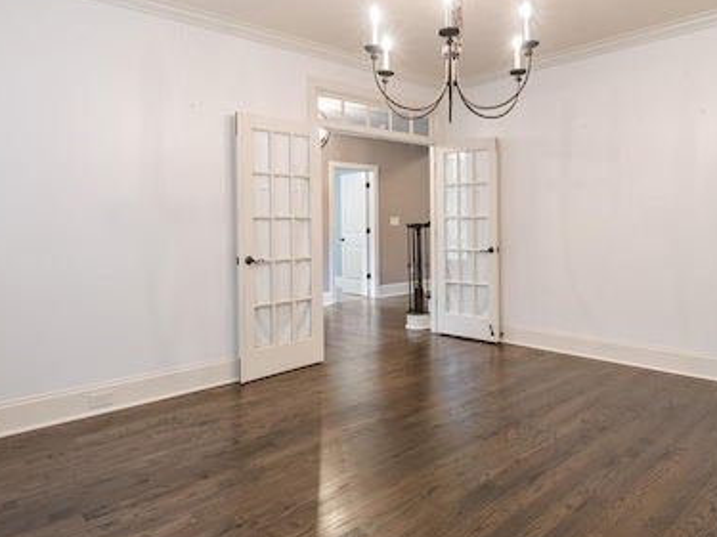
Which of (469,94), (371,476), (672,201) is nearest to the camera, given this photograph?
(371,476)

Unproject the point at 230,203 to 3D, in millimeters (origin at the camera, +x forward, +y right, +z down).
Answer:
(4307, -1001, -550)

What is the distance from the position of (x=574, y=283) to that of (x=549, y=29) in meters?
2.32

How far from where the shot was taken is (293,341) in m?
4.62

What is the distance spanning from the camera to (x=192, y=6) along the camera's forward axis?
12.7 ft

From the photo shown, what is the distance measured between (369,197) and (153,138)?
16.6 ft

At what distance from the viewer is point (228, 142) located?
4.24 meters

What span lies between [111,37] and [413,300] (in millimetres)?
4279

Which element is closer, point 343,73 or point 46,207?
point 46,207

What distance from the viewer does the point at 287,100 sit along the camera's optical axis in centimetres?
451

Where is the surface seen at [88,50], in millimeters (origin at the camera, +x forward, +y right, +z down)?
(3643, -1781, -1494)

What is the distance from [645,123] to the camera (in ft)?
13.0

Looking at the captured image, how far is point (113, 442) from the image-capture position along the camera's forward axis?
130 inches

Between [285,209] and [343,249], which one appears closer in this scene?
[285,209]

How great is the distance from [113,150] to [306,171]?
1498mm

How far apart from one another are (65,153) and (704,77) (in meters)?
4.71

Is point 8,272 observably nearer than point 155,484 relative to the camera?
No

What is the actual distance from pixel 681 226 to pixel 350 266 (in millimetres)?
6142

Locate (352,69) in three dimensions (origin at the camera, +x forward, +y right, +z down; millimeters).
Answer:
(4891, -22, -1964)

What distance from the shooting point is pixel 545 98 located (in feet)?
15.5

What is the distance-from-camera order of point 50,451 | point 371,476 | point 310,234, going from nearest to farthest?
point 371,476, point 50,451, point 310,234

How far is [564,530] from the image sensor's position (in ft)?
6.68

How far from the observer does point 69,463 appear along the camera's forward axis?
10.1ft
